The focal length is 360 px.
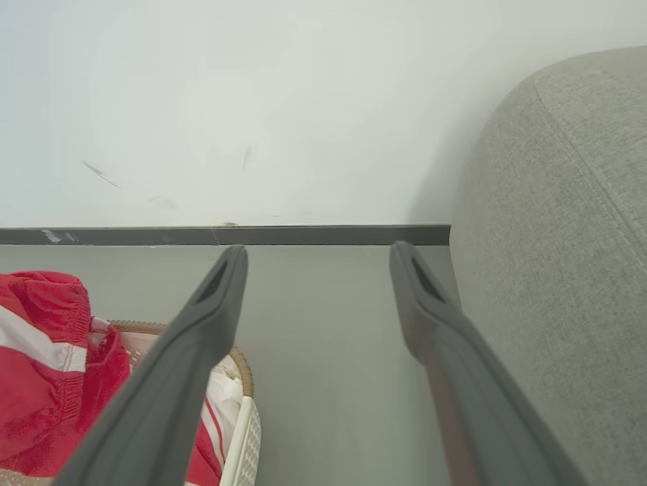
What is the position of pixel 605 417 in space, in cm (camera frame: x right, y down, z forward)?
(13.0, 8.0, 17.0)

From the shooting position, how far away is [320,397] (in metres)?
0.470

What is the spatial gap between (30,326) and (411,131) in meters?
0.440

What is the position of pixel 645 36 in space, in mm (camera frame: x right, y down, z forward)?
(307, -197, 347)

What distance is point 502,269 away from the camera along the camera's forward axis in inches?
11.00

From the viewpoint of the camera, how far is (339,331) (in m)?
0.531

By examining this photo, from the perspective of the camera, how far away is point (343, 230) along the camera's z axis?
0.607m

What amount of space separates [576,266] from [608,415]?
0.249ft

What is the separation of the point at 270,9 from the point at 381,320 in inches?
16.51

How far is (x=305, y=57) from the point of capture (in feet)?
1.314

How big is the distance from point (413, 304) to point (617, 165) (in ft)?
0.632

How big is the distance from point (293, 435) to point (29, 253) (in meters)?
0.673

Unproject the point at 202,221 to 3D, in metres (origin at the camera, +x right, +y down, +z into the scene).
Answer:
(-0.214, -0.038, 0.629)

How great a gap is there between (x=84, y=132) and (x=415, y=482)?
0.633 meters

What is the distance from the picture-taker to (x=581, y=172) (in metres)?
0.221

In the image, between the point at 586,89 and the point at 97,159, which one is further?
the point at 97,159

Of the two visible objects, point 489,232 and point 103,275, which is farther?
point 103,275

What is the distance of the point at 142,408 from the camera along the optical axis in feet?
0.201

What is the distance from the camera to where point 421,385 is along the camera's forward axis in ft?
1.536

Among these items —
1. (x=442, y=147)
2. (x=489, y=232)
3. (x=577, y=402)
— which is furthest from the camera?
(x=442, y=147)

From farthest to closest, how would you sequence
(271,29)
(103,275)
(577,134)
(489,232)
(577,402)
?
(103,275)
(271,29)
(489,232)
(577,134)
(577,402)

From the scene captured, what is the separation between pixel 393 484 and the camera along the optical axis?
1.318ft

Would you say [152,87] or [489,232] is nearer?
[489,232]
